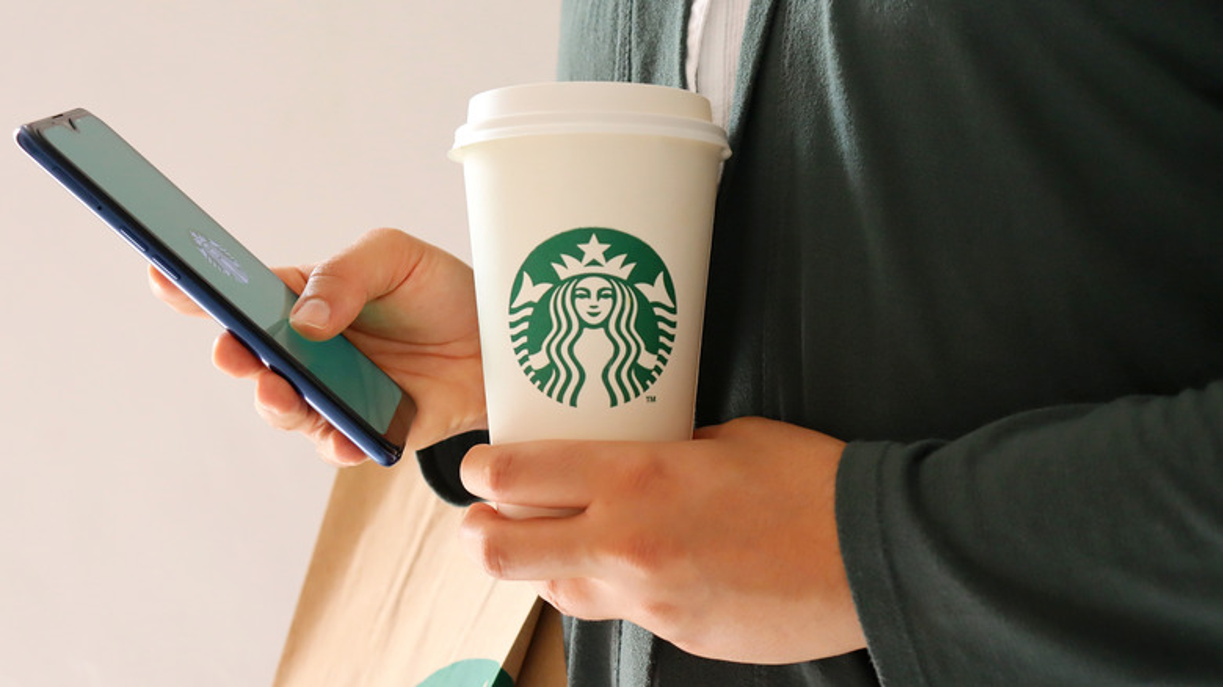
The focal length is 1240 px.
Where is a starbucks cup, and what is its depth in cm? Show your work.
Pixel: (591, 256)
Opposite edges: (554, 513), (591, 83)
Apparent size = √((591 - 554)² + (513 - 83)²) = 432 px
Real size ≈ 14.1 cm
Distance from the camera = focal length · real size / apparent size = 1240 · 14.1 / 432 = 40.5 cm
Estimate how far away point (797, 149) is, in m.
0.420
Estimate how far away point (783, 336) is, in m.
0.424
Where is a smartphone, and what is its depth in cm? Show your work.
Pixel: (221, 276)
Opposite edges: (43, 119), (403, 443)
Apparent size = √((403 - 43)² + (443 - 119)²) = 484 px
Real size ≈ 16.9 cm
Distance from the camera = focal length · real size / apparent size = 1240 · 16.9 / 484 = 43.3 cm
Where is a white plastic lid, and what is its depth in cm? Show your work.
Pixel: (588, 113)
Opposite edges: (469, 113), (711, 116)
Apparent size = √((711 - 469)² + (116 - 113)²) = 242 px
Real size ≈ 7.7 cm
Distance from the camera = focal length · real size / apparent size = 1240 · 7.7 / 242 = 39.5 cm
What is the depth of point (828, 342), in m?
0.413
